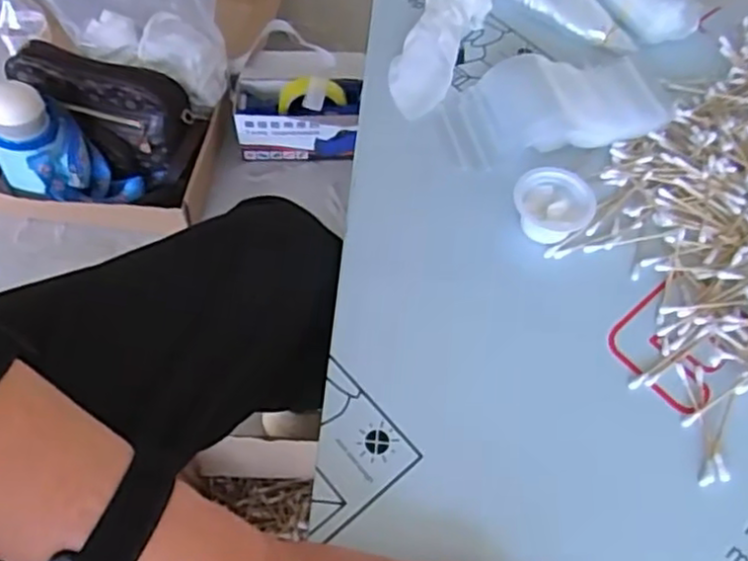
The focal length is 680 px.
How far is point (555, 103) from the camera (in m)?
0.52
